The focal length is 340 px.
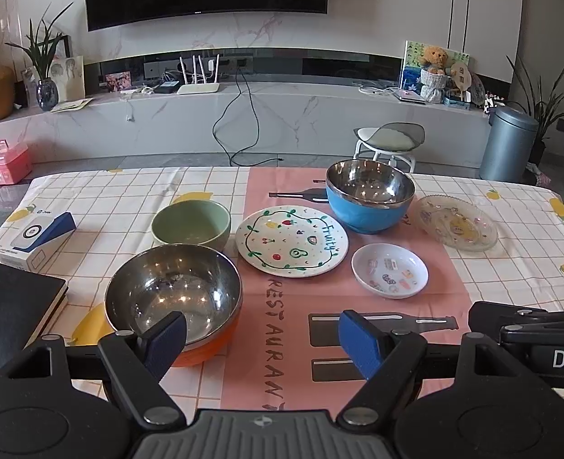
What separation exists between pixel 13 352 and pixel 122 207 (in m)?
0.304

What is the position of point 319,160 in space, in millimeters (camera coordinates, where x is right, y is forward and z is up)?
(176, 1561, 322)

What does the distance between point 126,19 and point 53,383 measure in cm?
177.2

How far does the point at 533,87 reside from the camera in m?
1.479

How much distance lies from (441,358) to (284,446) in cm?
6.0

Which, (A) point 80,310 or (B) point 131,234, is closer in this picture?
(A) point 80,310

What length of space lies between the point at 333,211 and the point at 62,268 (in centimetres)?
38.1

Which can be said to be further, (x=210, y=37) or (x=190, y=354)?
(x=210, y=37)

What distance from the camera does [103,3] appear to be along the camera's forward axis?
4.012 feet

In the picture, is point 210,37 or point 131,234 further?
point 210,37

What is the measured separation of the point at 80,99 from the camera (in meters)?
1.513

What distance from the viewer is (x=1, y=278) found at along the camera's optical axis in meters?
0.321

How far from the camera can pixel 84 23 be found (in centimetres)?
133.9

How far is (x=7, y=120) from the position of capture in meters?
1.410

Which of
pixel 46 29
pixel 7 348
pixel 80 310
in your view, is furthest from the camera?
pixel 46 29

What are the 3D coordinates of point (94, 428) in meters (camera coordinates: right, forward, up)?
(-0.035, 0.048, -0.038)

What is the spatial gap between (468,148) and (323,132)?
781mm

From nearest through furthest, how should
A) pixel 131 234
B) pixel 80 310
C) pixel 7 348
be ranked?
1. pixel 7 348
2. pixel 80 310
3. pixel 131 234

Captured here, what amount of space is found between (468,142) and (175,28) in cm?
159.4

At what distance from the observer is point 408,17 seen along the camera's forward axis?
1.395 metres

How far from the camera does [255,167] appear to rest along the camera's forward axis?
0.614m

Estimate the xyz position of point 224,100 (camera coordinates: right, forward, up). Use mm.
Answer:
(-255, 1442, 582)

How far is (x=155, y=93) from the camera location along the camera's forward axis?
57.87 inches
